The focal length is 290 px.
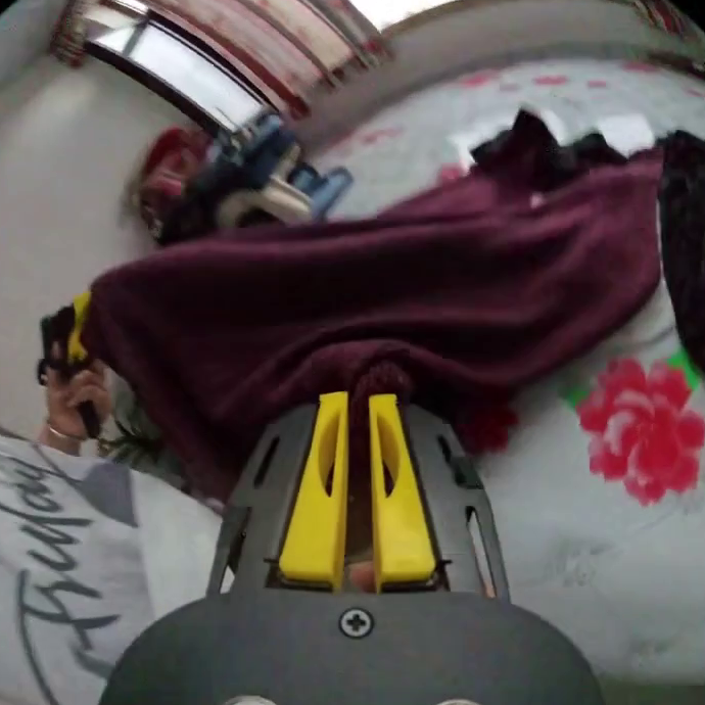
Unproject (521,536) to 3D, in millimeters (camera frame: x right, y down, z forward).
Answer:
(161, 164, 203)

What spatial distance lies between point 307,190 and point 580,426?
974 mm

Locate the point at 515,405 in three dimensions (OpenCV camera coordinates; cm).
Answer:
(17.7, 5.1, 27.9)

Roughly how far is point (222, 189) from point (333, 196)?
1.204 ft

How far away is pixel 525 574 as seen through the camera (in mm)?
180

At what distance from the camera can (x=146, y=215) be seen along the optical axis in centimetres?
168.4

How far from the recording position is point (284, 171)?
32.48 inches

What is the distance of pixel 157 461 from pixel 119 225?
176.9 cm

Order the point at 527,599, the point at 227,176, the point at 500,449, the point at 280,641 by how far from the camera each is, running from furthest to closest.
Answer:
the point at 227,176 → the point at 500,449 → the point at 527,599 → the point at 280,641

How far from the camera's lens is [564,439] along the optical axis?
0.23 meters

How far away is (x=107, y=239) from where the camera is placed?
1.57 meters

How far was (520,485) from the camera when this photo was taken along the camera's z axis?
23.1 cm

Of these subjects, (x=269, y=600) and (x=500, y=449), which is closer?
(x=269, y=600)

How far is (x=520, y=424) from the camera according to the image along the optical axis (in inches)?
10.45

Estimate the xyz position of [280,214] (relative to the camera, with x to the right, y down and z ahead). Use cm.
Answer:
(-20.9, -41.9, 80.6)

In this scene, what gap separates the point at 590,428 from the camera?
0.717 ft

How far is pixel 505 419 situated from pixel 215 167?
36.38 inches

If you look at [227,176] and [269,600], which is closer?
[269,600]

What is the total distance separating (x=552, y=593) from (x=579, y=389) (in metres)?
0.20

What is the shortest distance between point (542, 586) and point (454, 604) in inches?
9.82

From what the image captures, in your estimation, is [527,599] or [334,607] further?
[527,599]

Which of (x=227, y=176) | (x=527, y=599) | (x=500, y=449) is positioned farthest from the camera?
(x=227, y=176)

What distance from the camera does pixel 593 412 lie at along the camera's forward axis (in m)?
0.22
